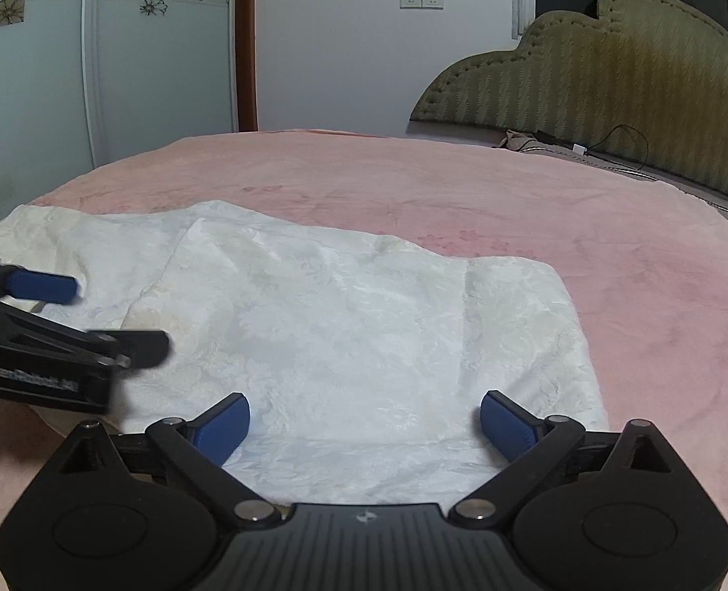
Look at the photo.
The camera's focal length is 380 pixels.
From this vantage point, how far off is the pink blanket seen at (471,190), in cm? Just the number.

46.9

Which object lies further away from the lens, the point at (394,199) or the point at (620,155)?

point at (620,155)

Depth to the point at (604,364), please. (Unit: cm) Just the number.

18.2

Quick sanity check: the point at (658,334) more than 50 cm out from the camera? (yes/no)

No.

